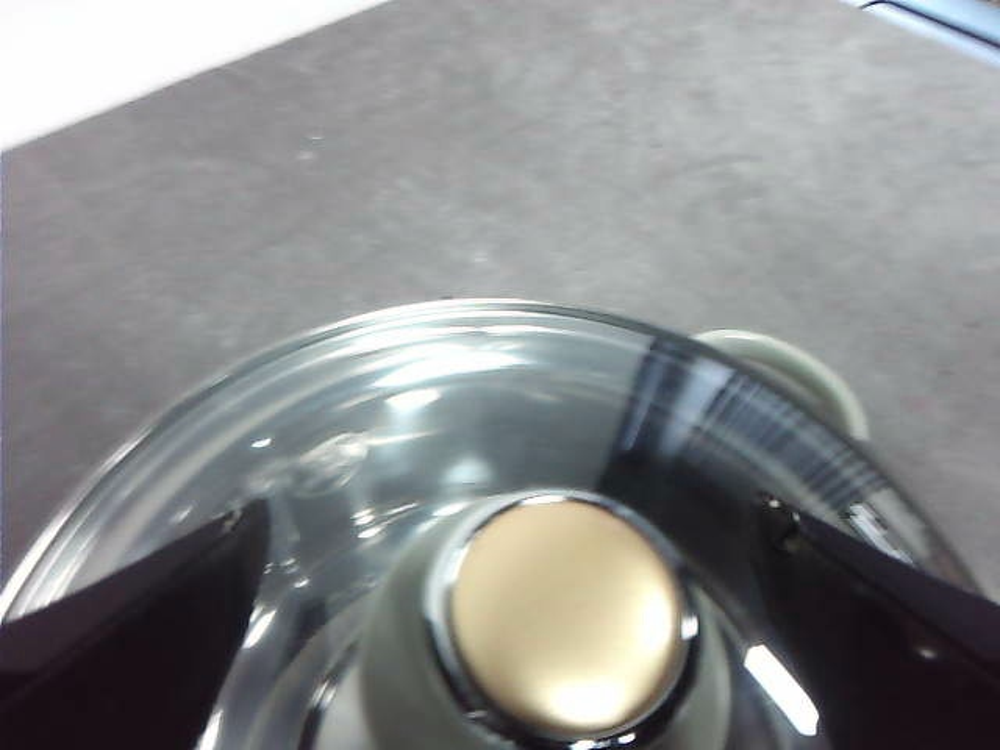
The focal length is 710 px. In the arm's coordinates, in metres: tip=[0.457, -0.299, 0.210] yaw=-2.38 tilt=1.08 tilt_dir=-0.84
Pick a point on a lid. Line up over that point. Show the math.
Lid: at (391, 421)
Going straight down, the gripper lands at: (510, 519)
Error right in the image ≈ -0.034 m
Error up in the image ≈ 0.067 m
Image right, in the arm's axes = (cos(yaw), sin(yaw)) = (cos(-2.38), sin(-2.38)) = (-0.724, -0.690)
Image up, in the arm's axes = (-sin(yaw), cos(yaw)) = (0.690, -0.724)
Move = error right · image right + error up · image up = -0.034 · (-0.724, -0.690) + 0.067 · (0.690, -0.724) = (0.071, -0.025) m
Target = tip + move = (0.457, -0.299) + (0.071, -0.025) = (0.528, -0.324) m
Length of the move = √(0.071² + (-0.025)²) = 0.075 m
Already lined up (within 0.02 m)? 0.075 ≥ 0.02, so no
